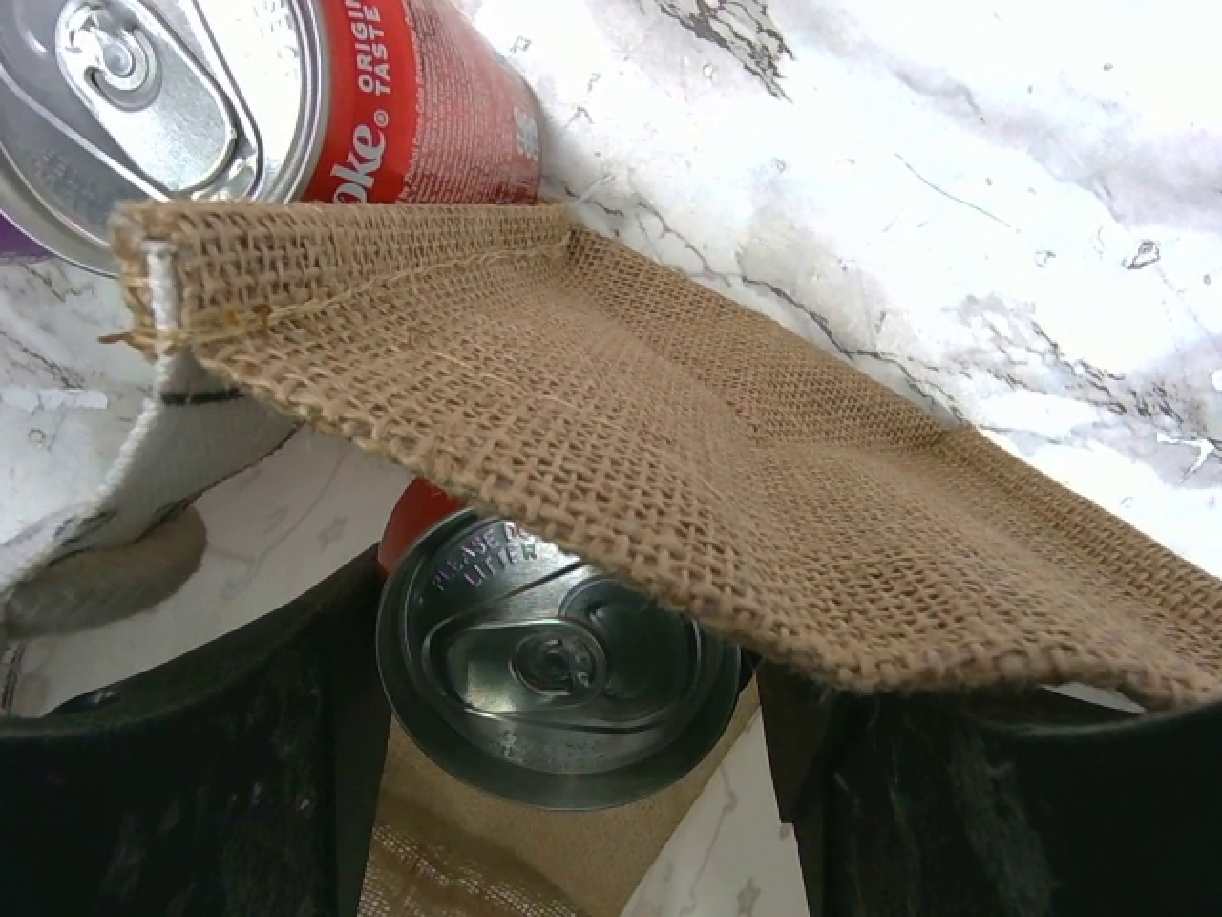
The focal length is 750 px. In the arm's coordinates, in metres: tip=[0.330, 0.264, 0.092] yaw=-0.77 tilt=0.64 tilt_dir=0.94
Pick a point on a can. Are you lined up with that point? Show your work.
Can: at (537, 677)
Spot straight below the gripper: (580, 554)
Offset right in the picture ≈ 0.000 m
Offset up in the picture ≈ -0.001 m
Picture right, in the arm's axes = (cos(yaw), sin(yaw)) = (cos(-0.77), sin(-0.77)) = (0.718, -0.696)
Picture up, in the arm's axes = (-sin(yaw), cos(yaw)) = (0.696, 0.718)
Move = offset right * picture right + offset up * picture up = 0.000 * (0.718, -0.696) + (-0.001) * (0.696, 0.718) = (-0.001, -0.001) m
Target = tip + move = (0.330, 0.264) + (-0.001, -0.001) = (0.329, 0.263) m
Length of the move = sqrt((-0.001)^2 + (-0.001)^2) = 0.001 m
Lined up (within 0.02 m)? 0.001 < 0.02, so yes
